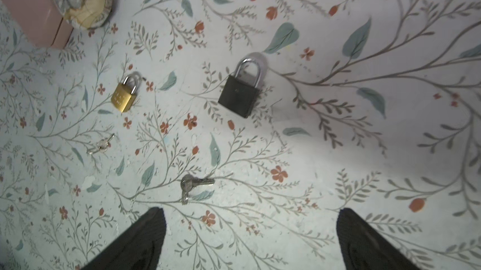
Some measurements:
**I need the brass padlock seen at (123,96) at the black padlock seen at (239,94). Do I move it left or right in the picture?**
right

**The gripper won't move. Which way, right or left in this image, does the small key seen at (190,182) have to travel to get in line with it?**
right

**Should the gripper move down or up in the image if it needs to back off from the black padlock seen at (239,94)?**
down

